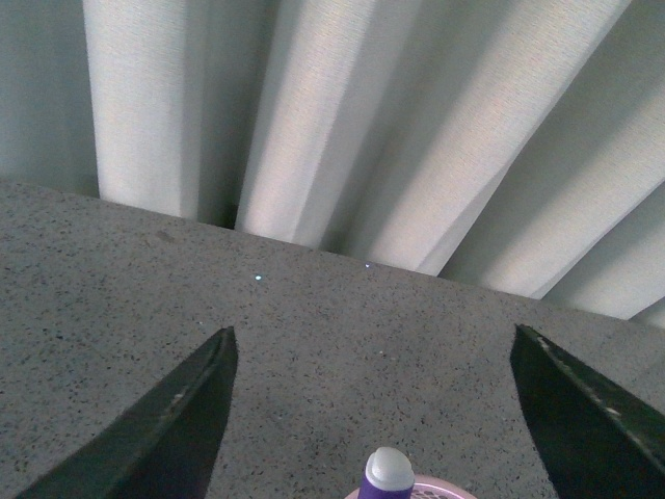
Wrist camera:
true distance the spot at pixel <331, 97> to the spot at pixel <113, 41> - 13.8 centimetres
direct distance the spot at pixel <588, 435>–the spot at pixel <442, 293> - 33.0 centimetres
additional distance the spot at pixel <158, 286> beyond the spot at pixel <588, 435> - 22.0 centimetres
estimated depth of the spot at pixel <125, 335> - 25.9 centimetres
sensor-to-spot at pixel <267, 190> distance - 34.3 centimetres
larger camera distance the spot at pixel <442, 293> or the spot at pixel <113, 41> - The spot at pixel <442, 293>
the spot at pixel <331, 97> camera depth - 27.6 centimetres
